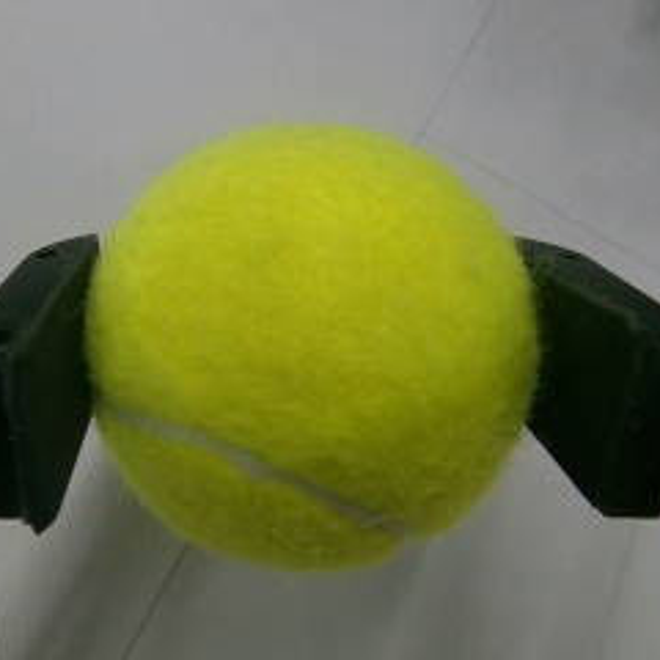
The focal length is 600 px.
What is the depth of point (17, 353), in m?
0.075
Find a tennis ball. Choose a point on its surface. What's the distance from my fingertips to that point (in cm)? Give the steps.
Where the fingertips would meet: pixel (287, 304), depth ~ 10.8 cm
Tennis ball: pixel (312, 325), depth ~ 7.7 cm
Ahead = object depth - fingertip depth = 7.7 - 10.8 = -3.1 cm
Right of the fingertips ~ 0.2 cm
Down from the fingertips ~ 0.4 cm
Total distance = sqrt(ahead**2 + right**2 + down**2) = sqrt((-3.1)**2 + 0.2**2 + 0.4**2) = 3.1 cm
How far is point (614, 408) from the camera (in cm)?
8.1
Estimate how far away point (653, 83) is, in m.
0.198
